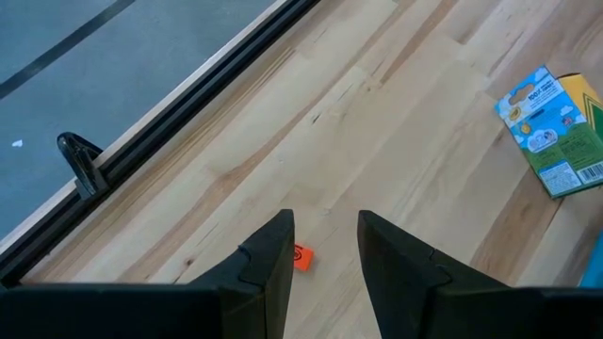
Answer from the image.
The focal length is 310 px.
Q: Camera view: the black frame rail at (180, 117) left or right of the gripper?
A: Left.
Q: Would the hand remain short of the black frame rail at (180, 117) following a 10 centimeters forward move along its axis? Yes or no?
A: Yes.
